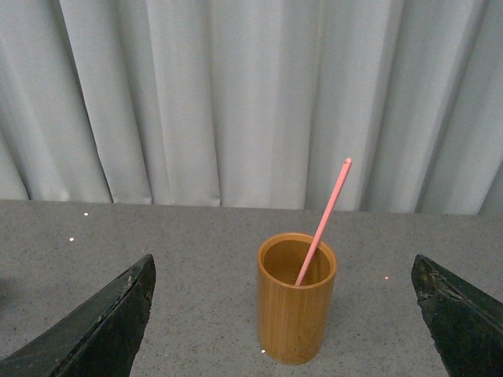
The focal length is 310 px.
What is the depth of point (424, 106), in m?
0.535
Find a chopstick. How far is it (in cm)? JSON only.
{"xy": [322, 222], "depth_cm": 33.1}
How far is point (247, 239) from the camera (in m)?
0.548
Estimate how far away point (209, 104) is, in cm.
53.3
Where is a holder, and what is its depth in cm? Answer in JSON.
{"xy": [298, 315], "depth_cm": 31.1}
